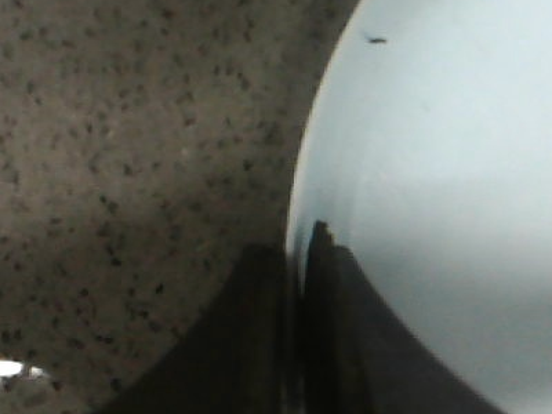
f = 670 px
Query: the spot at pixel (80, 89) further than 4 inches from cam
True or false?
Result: true
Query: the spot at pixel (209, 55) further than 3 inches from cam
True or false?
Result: true
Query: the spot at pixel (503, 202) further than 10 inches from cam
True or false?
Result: false
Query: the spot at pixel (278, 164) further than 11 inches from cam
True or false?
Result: false
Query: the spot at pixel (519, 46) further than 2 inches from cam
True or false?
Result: true
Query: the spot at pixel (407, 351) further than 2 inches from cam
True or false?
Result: true
